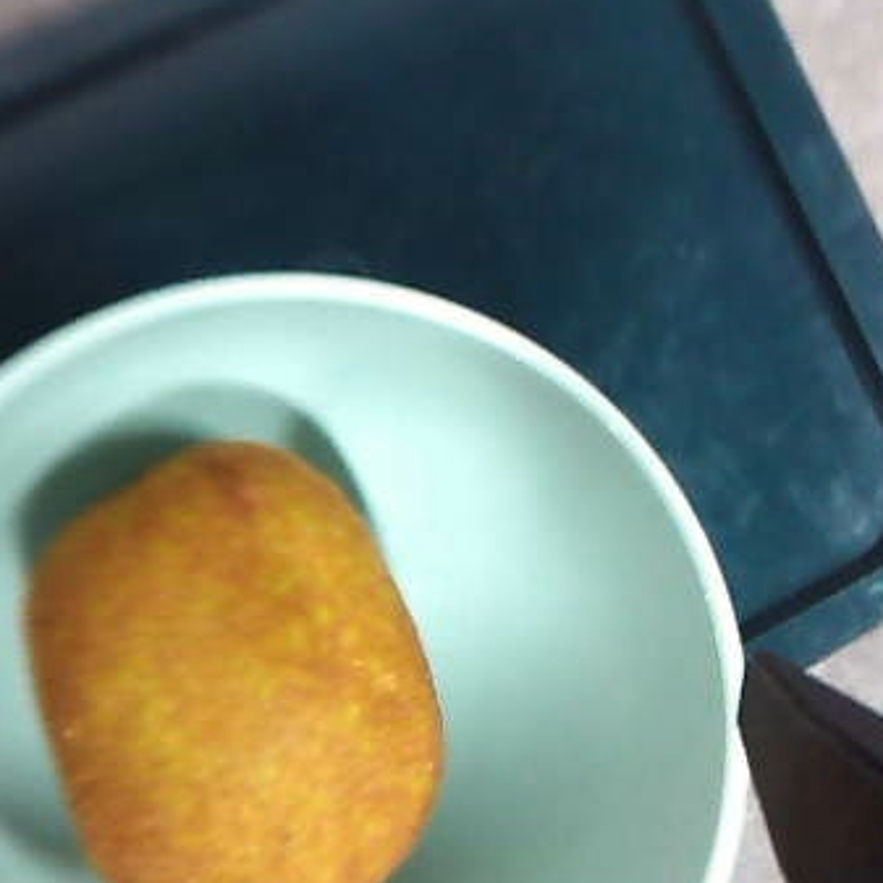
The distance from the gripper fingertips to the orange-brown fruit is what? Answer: 1.8 in
